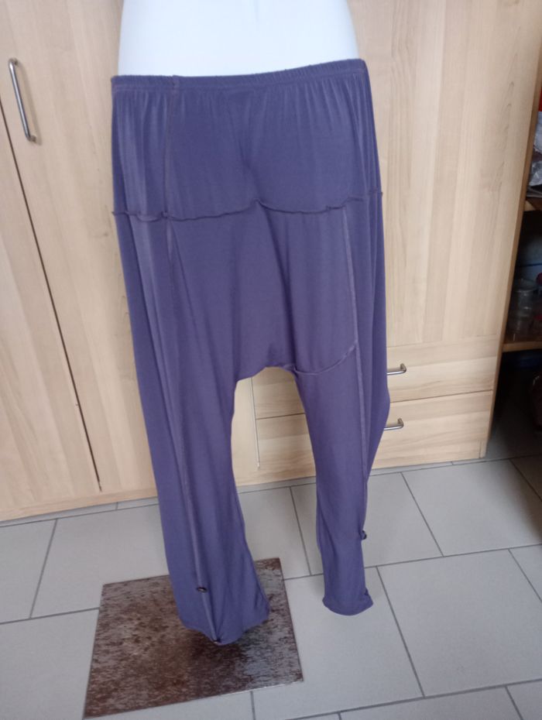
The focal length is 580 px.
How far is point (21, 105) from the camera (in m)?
1.051
